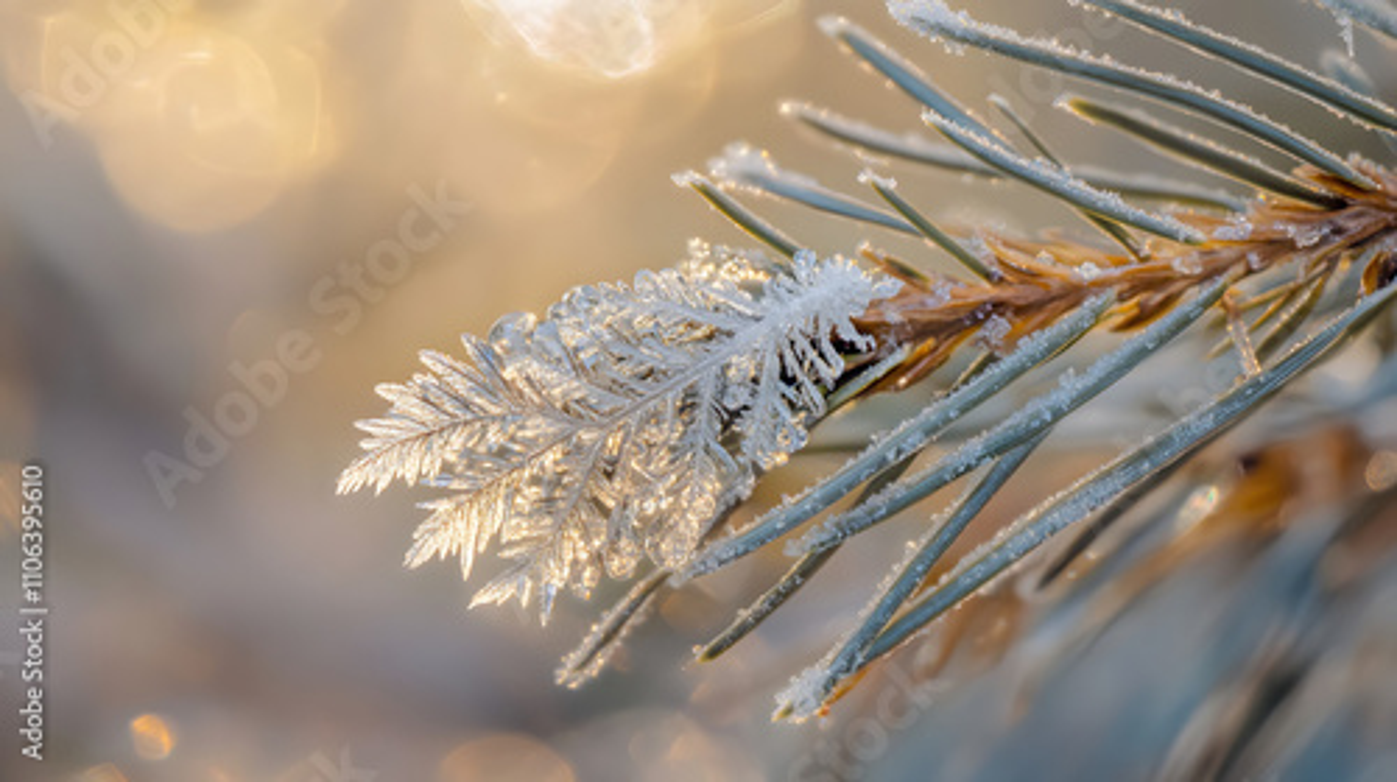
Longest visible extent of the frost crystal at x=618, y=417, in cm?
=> About 2.7 centimetres
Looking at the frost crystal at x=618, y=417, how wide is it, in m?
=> About 0.013 metres
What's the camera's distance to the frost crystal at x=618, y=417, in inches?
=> About 2.0 inches
